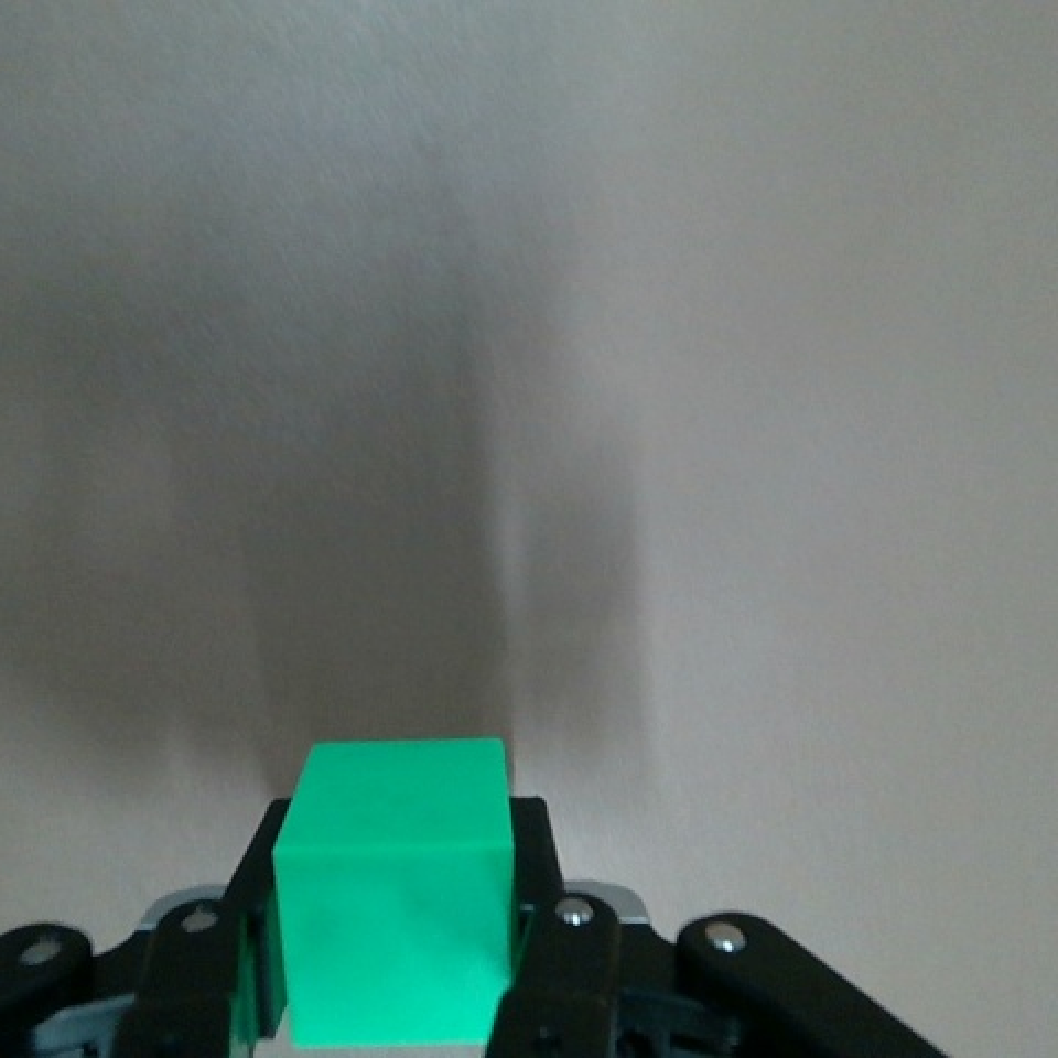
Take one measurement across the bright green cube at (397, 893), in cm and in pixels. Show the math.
Physical span: about 3.2 cm
Opposite edges: (276, 896), (512, 891)
Apparent span = sqrt((512 - 276)^2 + (896 - 891)^2) = 236 px
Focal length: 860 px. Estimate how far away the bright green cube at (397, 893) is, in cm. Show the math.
Depth = focal length * physical span / apparent span = 860 * 3.2 / 236 = 11.7 cm
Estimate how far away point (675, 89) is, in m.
0.174
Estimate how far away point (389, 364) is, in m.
0.171
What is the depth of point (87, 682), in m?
0.167
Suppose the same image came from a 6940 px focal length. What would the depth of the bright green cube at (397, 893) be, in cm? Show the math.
Depth = focal length * physical span / apparent span = 6940 * 3.2 / 236 = 94.1 cm
